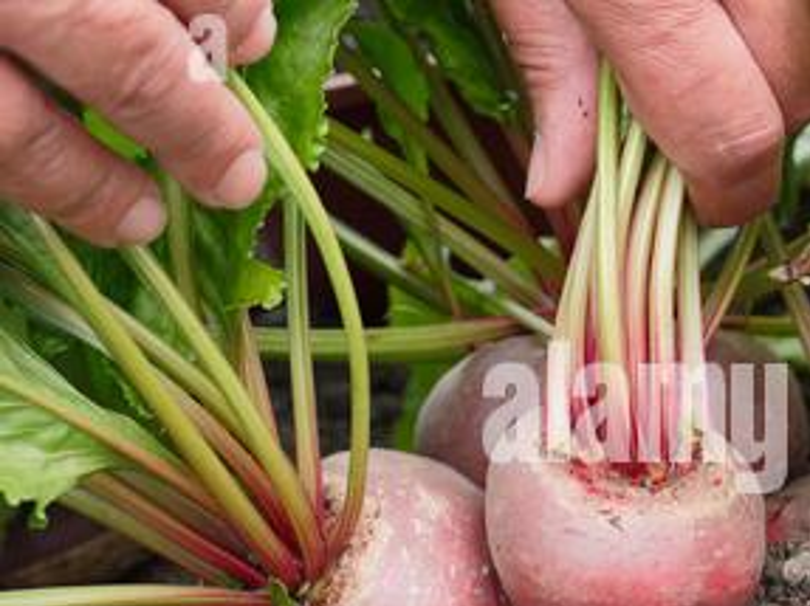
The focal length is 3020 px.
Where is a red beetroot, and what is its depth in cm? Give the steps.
Position in the image: (472, 407)
Edge pixels: (419, 412), (800, 390)
Apparent size = sqrt((800 - 419)**2 + (412 - 390)**2) = 382 px
Actual size ~ 10.1 cm
Depth = focal length * actual size / apparent size = 3020 * 10.1 / 382 = 79.8 cm
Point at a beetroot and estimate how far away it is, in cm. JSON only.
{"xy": [627, 438], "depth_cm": 71.9}
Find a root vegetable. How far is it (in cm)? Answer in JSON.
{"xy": [393, 601], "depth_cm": 73.5}
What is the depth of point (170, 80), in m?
0.631
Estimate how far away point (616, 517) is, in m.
0.712
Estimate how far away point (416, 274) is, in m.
0.833
